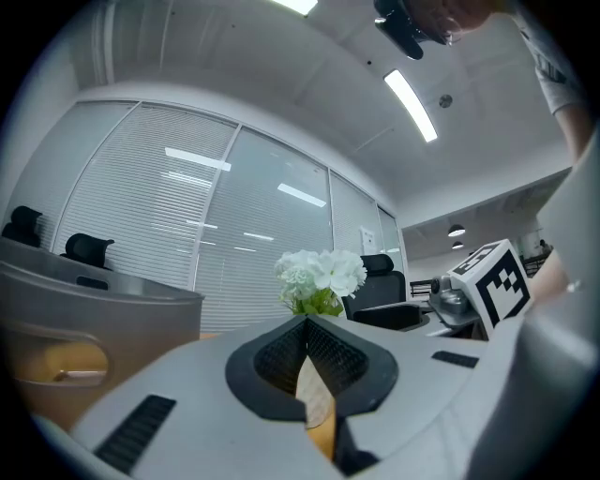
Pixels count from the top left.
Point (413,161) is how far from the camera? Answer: 2.37 m
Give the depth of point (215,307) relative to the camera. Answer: 0.67 m
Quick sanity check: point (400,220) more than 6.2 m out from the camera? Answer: no
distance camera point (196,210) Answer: 0.74 m
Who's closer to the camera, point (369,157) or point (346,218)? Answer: point (346,218)
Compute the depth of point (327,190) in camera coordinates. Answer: 1.46 m
